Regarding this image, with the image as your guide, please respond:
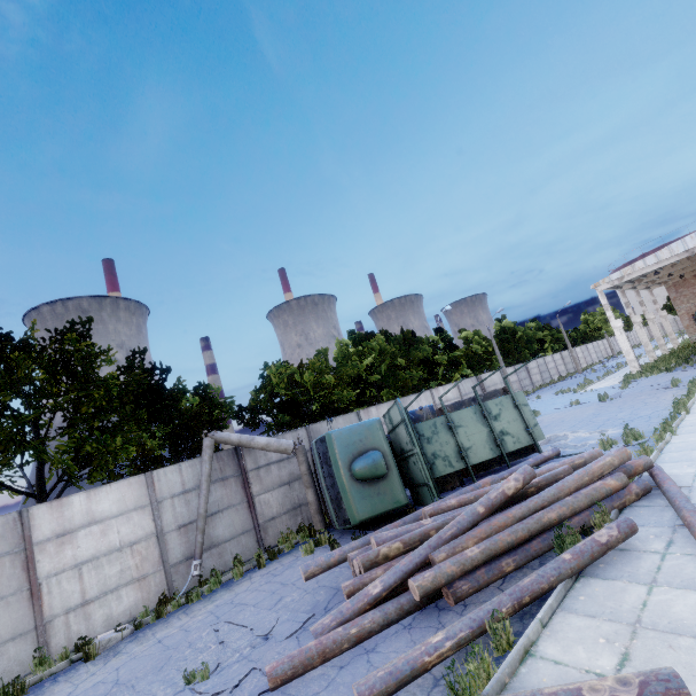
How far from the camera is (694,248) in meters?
26.7

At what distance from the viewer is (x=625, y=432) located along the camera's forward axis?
12.8 meters

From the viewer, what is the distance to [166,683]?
254 inches

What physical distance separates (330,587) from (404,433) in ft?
15.9

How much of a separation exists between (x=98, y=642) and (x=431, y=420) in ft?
37.2

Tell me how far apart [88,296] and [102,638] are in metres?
87.1

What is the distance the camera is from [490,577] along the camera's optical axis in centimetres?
645

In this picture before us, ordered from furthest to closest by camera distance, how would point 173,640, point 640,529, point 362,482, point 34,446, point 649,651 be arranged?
point 34,446 > point 362,482 > point 173,640 > point 640,529 > point 649,651

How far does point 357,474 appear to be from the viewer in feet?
35.2

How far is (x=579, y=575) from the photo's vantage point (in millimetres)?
6049

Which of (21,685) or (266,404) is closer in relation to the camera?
(21,685)

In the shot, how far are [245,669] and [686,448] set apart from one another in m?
12.4

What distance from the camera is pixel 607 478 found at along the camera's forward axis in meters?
8.00

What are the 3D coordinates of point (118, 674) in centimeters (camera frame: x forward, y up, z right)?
(729, -663, -463)

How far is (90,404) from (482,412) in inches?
545

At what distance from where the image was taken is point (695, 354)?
1266 inches

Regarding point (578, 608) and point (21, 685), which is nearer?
point (578, 608)

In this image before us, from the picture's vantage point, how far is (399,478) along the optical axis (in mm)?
11019

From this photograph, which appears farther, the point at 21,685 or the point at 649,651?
the point at 21,685

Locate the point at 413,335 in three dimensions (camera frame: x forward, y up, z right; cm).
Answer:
(2958, 91, 526)

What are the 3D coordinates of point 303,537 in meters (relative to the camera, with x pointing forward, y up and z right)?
(12.48, -6.54, -1.54)

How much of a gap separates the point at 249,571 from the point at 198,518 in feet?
7.33

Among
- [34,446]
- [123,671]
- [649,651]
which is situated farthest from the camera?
[34,446]
